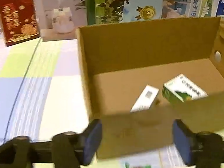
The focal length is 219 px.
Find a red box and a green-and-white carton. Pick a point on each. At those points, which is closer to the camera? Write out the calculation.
Red box: pixel (16, 18), depth ≈ 51.7 cm
Green-and-white carton: pixel (183, 89), depth ≈ 43.9 cm
Compare the depths: 43.9 < 51.7
Closer: green-and-white carton
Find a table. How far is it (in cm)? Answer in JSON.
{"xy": [26, 89], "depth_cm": 44.6}
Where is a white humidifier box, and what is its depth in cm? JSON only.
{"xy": [58, 6], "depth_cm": 52.0}
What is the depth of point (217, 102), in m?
0.319
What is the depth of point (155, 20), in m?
0.445
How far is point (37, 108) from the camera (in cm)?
41.4
